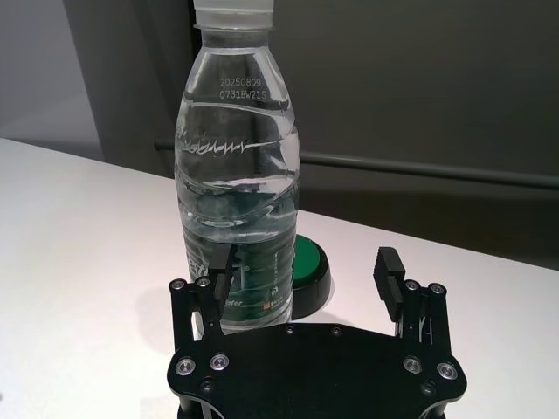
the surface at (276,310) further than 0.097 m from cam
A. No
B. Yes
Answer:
B
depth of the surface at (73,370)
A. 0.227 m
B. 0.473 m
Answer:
A
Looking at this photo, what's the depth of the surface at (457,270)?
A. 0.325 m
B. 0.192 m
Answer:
A
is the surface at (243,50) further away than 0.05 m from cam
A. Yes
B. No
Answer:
A
